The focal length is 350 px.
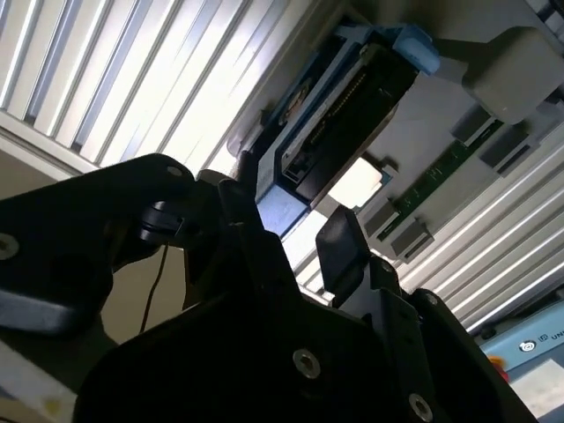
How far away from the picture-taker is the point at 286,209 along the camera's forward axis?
15.2cm

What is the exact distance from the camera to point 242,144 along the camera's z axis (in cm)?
28.5

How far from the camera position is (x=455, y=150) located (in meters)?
0.28

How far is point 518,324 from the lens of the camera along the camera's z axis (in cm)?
37.8

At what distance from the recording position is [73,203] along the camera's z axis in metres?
0.08

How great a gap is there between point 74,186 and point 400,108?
0.25 metres

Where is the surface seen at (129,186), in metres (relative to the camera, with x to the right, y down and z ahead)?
(-0.040, -0.006, 0.091)

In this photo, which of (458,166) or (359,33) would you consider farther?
(458,166)

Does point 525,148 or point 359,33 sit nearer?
point 359,33

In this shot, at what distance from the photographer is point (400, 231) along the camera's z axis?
0.32 m

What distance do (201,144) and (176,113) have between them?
3.2cm

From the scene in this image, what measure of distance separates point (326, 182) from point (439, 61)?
61mm

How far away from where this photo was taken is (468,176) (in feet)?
1.00

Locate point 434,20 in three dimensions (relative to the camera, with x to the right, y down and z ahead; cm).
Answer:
(10.8, -13.5, 24.6)

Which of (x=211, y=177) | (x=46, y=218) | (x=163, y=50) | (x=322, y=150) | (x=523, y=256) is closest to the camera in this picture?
(x=46, y=218)

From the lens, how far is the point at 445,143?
0.29 metres

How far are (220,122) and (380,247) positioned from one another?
0.617 feet

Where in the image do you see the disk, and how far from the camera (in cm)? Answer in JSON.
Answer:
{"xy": [348, 106], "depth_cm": 13.6}
